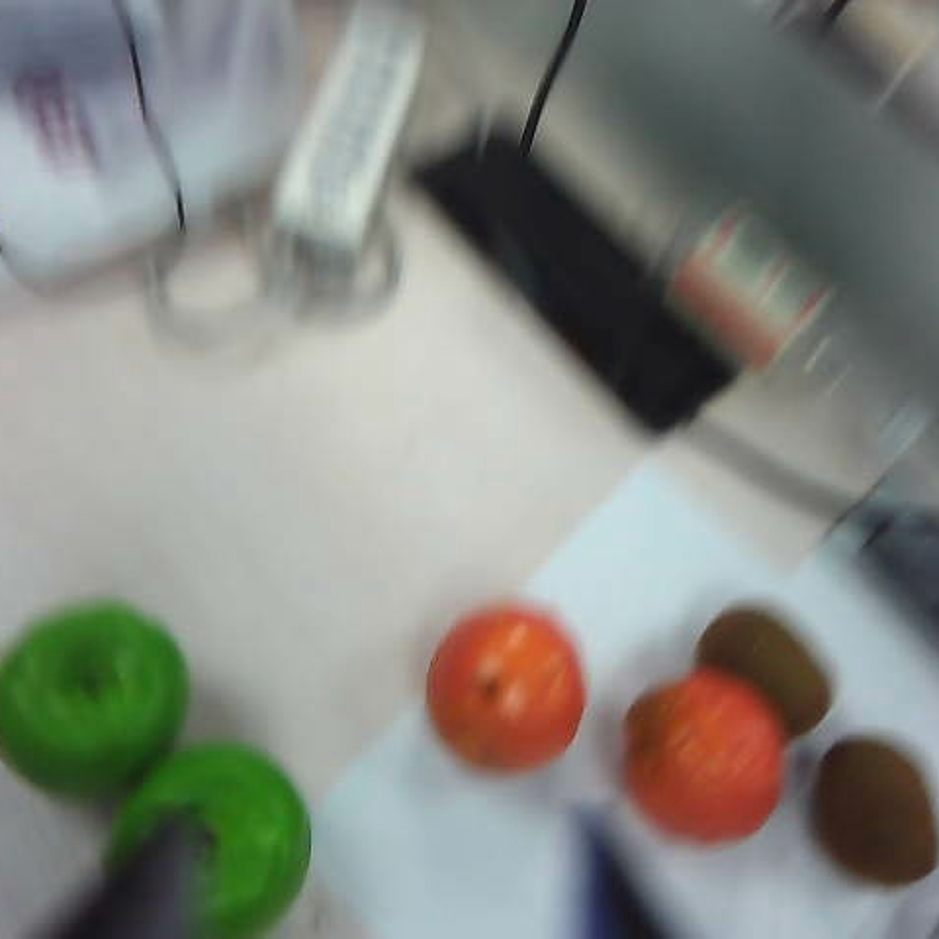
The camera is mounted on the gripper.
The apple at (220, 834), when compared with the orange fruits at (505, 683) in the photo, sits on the left.
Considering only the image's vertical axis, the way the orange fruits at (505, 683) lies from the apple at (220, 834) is up.
